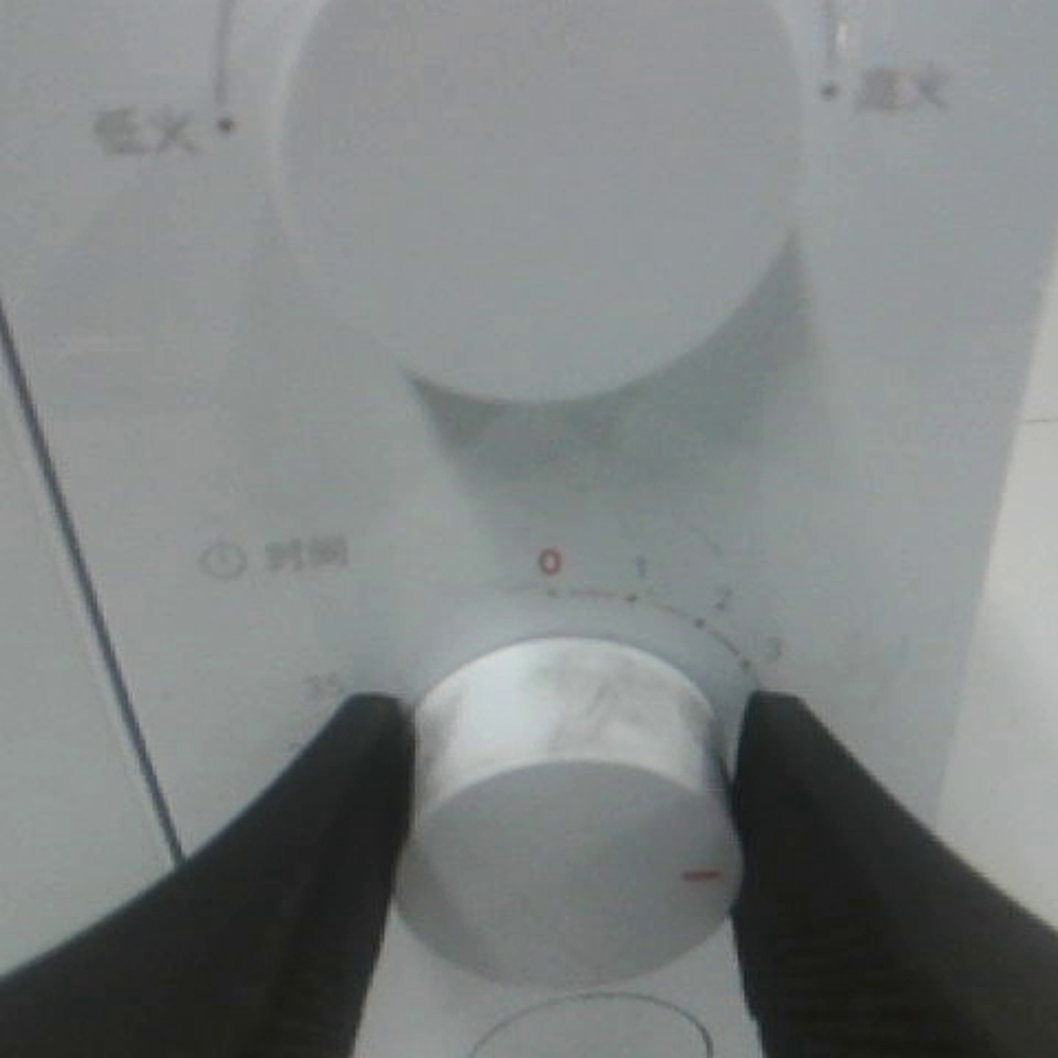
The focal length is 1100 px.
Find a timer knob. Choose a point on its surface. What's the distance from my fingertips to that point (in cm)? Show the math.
Where the fingertips would meet: at (568, 775), depth ≈ 12.0 cm
Timer knob: at (559, 849), depth ≈ 10.7 cm
Ahead = object depth − fingertip depth = 10.7 − 12.0 = -1.3 cm
Right of the fingertips ≈ -0.1 cm
Down from the fingertips ≈ 0.4 cm
Distance = √(ahead² + right² + down²) = √((-1.3)² + (-0.1)² + 0.4²) = 1.4 cm
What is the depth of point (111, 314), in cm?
9.1
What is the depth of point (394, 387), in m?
0.096
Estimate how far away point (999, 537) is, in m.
0.327
